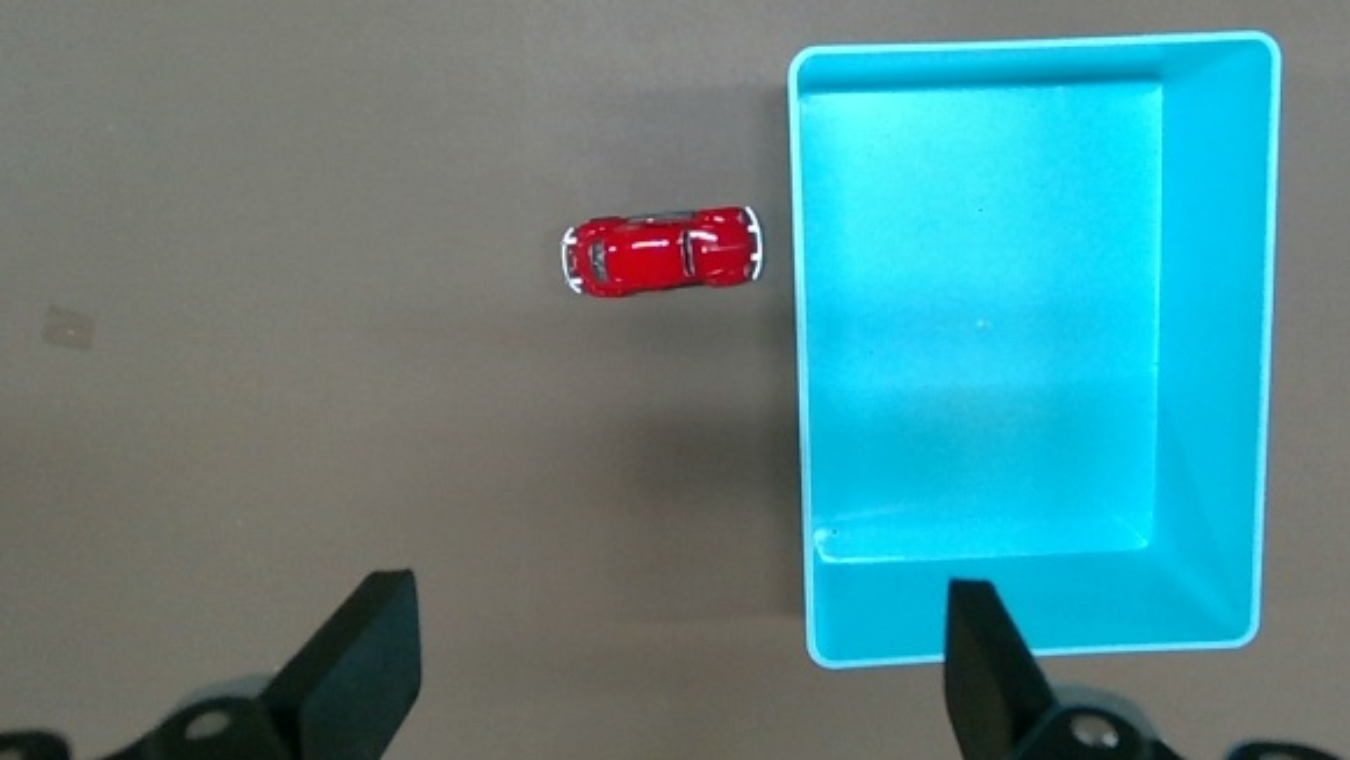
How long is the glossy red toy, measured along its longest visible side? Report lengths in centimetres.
11.7 cm
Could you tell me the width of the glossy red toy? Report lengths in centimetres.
4.3 cm
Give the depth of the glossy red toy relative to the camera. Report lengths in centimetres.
50.2 cm
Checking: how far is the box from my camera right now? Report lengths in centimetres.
54.1 cm
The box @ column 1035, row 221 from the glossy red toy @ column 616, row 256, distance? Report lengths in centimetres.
25.0 cm
